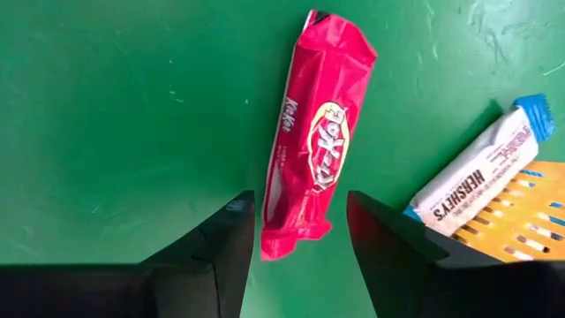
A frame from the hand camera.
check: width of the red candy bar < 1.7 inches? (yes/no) yes
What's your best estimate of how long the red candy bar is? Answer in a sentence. Measured end to end, the red candy bar is approximately 3.6 inches.
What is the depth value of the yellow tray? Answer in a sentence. The yellow tray lies at roughly 5.1 inches from the camera.
